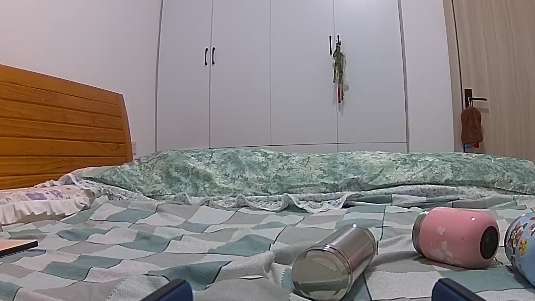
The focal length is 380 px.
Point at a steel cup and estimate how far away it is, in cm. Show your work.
Position in the image: (334, 269)
Opposite edges: (312, 246), (356, 279)
Size in pixels = √((356 − 312)² + (279 − 246)²) = 55 px
Actual size ≈ 5.9 cm
Distance = focal length × actual size ÷ size in pixels = 380 × 5.9 ÷ 55 = 40.8 cm
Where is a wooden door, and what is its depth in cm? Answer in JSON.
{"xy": [507, 54], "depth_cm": 219.3}
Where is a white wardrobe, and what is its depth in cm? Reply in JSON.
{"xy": [280, 29], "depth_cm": 239.1}
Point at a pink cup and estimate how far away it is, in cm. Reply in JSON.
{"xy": [457, 237], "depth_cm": 48.6}
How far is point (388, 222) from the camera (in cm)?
85.8
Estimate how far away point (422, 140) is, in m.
2.312
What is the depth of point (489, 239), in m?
0.477
